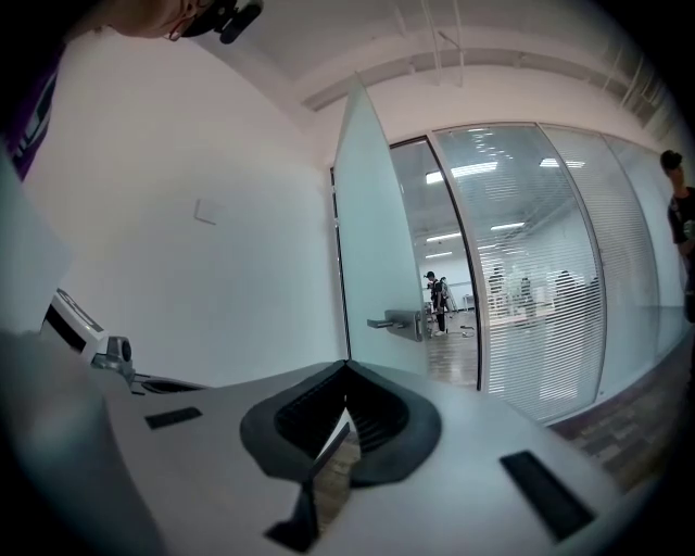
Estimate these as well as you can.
- how far the surface at [227, 338] from the surface at [330, 359]
I need it in centimetres. Just the number.
= 74.8
- Checking: how far is the surface at [310, 365] from my camera right now, in centimetres? Just the number.
= 88.9
- The surface at [316, 135] and the surface at [234, 368]: which of them is farther from the lens?
= surface at [316, 135]
- Please compute the straight-line distance between the surface at [234, 368] and the surface at [316, 135]. I need it in centimetres. Just the number.
= 203.9
